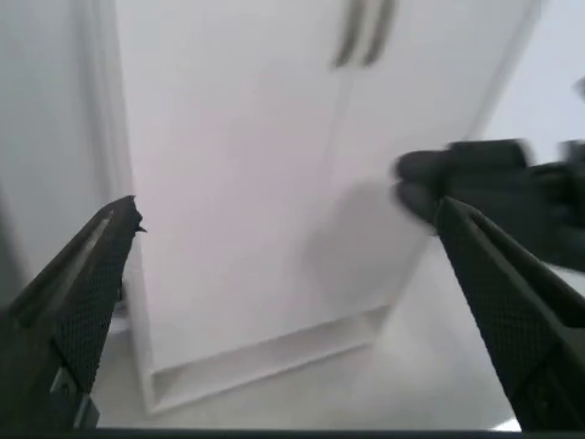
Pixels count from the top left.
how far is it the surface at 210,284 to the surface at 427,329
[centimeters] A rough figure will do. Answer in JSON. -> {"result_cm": 57}
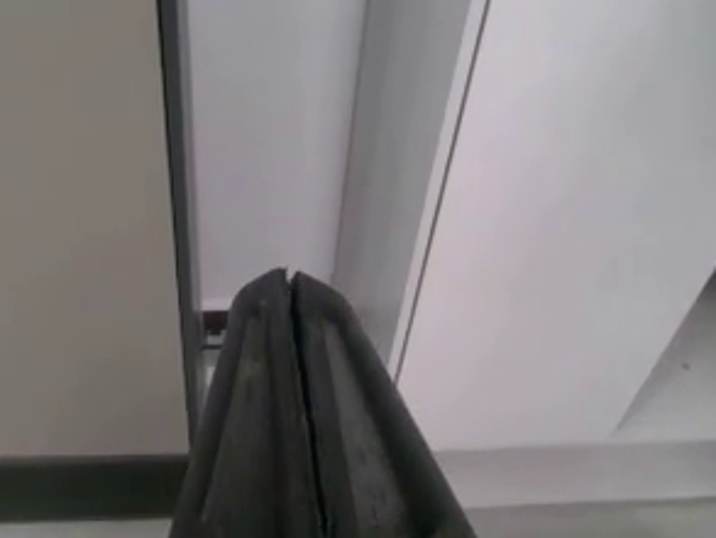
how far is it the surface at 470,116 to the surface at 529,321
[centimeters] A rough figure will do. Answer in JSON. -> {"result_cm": 22}
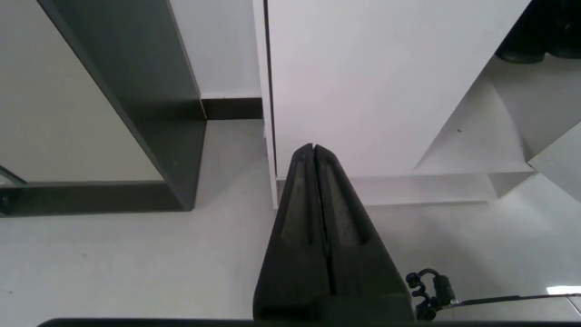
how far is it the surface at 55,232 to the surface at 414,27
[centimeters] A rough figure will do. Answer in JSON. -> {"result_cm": 70}
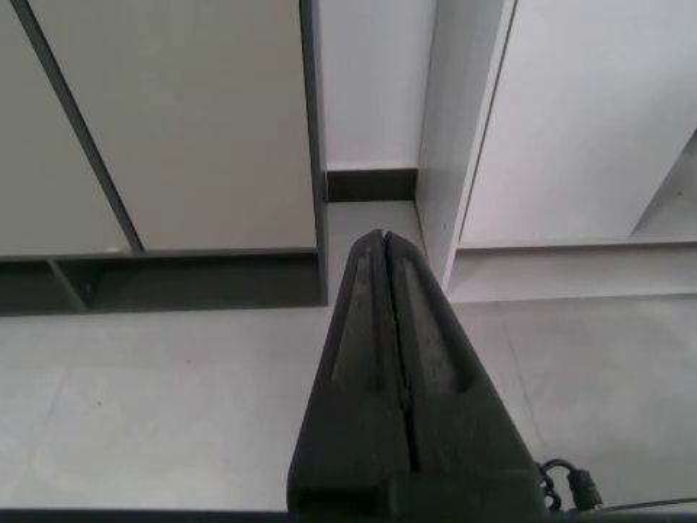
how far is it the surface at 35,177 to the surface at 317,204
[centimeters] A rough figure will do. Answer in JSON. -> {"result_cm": 31}
